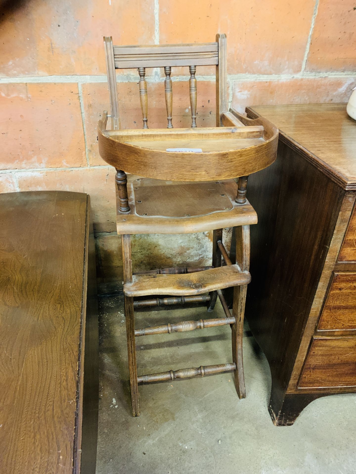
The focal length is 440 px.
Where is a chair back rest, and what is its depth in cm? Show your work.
Pixel: (167, 62)
Opposite edges: (107, 75), (226, 71)
Size in pixels = √((226 - 107)² + (75 - 71)²) = 119 px
True size ≈ 34.9 cm
Distance = focal length · true size / size in pixels = 440 · 34.9 / 119 = 129.0 cm
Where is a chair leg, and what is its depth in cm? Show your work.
Pixel: (130, 325)
Opposite edges: (125, 235), (136, 415)
Size in pixels = √((136 - 125)² + (415 - 235)²) = 180 px
True size ≈ 53.6 cm
Distance = focal length · true size / size in pixels = 440 · 53.6 / 180 = 131.0 cm
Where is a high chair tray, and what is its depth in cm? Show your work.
Pixel: (194, 153)
Opposite edges: (99, 150), (276, 148)
Size in pixels = √((276 - 99)² + (150 - 148)²) = 177 px
True size ≈ 40.0 cm
Distance = focal length · true size / size in pixels = 440 · 40.0 / 177 = 99.4 cm
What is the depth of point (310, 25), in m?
1.448
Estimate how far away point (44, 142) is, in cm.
151.6
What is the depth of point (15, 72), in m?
1.389
